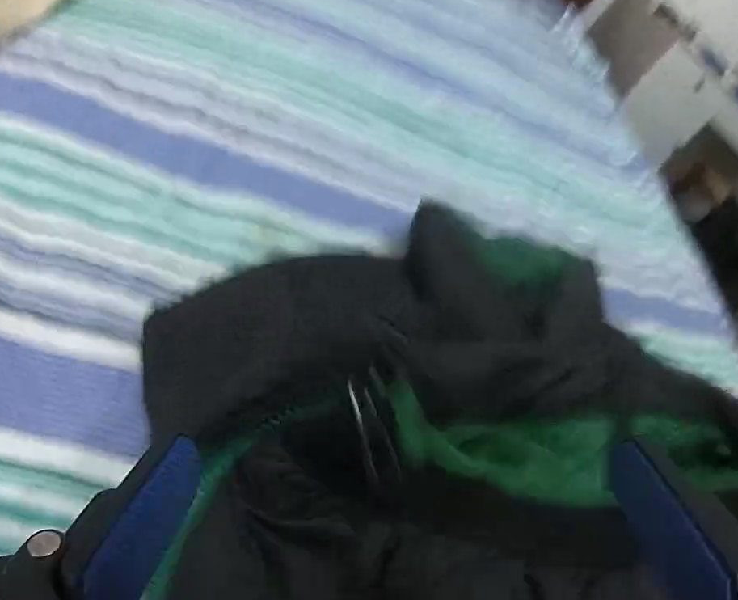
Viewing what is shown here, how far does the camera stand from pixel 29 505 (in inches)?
7.22

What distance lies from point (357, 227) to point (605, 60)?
1.744 m

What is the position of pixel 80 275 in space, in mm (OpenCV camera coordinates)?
(-165, -14, 252)

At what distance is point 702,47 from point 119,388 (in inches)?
90.30

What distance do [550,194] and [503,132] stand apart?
110mm

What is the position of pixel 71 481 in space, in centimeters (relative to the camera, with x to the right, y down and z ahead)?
(-14.6, 8.7, 20.1)

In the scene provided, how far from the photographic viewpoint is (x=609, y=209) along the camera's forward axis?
25.88 inches

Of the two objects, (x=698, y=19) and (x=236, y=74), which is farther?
(x=698, y=19)

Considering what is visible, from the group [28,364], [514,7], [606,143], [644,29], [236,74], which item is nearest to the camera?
[28,364]

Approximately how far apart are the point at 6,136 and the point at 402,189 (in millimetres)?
336

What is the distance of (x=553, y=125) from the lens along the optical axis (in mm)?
739

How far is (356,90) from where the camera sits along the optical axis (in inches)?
20.00

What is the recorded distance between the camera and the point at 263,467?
0.234 m

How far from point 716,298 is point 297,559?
77.4 cm

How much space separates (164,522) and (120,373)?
0.555 feet

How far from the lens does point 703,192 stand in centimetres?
173.2

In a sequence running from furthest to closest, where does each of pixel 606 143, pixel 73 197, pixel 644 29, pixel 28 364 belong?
pixel 644 29 > pixel 606 143 > pixel 73 197 > pixel 28 364

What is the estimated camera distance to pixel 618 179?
0.746 metres

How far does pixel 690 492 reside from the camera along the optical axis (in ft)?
0.256

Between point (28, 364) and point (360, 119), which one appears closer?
point (28, 364)

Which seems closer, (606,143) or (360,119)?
(360,119)

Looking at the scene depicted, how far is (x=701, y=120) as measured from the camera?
152.9 cm

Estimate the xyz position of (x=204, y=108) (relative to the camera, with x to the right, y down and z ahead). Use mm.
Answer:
(-138, -157, 378)
